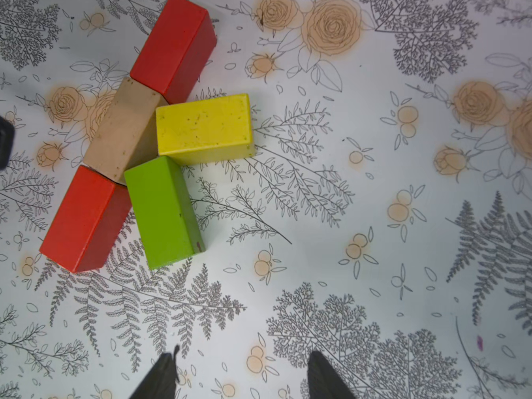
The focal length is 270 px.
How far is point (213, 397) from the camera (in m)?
0.181
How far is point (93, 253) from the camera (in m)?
0.179
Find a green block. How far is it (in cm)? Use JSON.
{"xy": [162, 211], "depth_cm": 16.4}
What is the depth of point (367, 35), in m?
0.186
